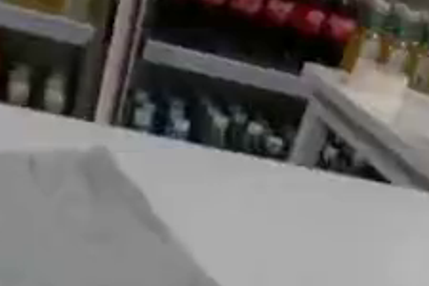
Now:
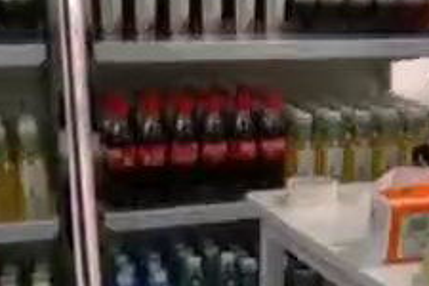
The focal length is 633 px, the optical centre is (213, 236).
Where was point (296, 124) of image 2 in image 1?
[371, 10]
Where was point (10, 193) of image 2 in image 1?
out of view
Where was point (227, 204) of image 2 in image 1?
[276, 72]
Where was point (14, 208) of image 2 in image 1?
out of view
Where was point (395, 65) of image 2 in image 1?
out of view
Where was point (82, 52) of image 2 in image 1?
out of view
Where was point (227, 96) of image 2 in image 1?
out of view
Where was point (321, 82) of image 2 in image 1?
out of view
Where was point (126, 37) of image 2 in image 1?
out of view
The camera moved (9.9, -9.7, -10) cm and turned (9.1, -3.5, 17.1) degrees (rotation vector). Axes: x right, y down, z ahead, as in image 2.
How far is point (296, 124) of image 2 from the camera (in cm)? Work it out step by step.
Match in image 1: (371, 10)
Lens distortion: small
Corrected for the turn = (371, 10) rotated by (-9.1, 3.5, -17.1) degrees = (347, 74)
Parallax in x = 347 − 296 = 51 px
Pixels from centre = 347 − 213 = 134 px
Depth = (focal length × move right − pixels from centre × move ahead) ÷ parallax = (633 × 9.9 − 134 × (-10)) ÷ 51 = (6266.7 − (-1340)) ÷ 51 = 7606.7 ÷ 51 = 149.2 cm
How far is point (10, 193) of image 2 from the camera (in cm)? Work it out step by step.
Match in image 1: out of view, so can't triangulate
Estimated depth ≈ 132.0 cm
